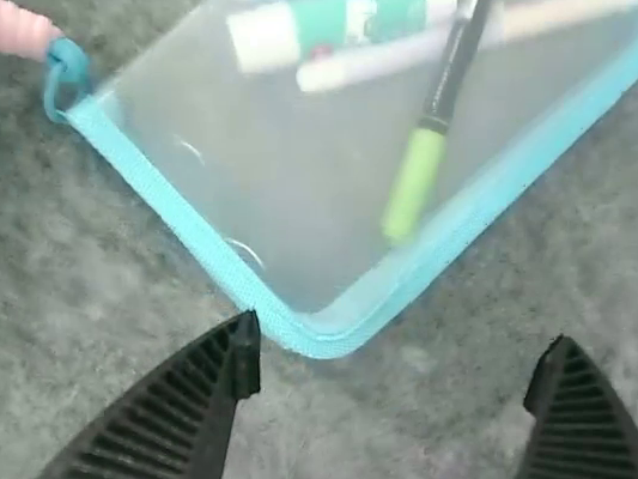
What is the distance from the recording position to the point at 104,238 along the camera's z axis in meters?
0.203

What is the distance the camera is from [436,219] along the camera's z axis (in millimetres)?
217

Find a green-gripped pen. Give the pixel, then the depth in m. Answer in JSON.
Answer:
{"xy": [429, 138], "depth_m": 0.216}

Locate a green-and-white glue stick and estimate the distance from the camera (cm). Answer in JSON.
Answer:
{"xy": [345, 17], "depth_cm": 21.1}

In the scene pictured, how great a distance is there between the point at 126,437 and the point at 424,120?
6.64 inches

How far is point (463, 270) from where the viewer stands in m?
0.220

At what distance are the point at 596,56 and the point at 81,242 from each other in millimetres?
217

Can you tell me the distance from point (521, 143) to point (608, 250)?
2.29 inches

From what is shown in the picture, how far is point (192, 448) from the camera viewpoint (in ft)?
0.283

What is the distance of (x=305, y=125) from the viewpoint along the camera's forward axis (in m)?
0.210

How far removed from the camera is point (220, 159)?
20.7 cm

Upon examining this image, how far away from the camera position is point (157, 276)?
0.205 m

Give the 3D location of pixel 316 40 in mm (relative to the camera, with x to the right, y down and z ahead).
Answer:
(-1, -77, 210)

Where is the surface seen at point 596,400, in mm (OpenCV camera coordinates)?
(51, 30, 101)

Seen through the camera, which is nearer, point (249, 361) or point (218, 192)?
point (249, 361)

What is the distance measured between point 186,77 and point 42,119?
55mm

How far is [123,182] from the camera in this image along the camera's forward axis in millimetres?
203

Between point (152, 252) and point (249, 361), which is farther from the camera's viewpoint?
point (152, 252)
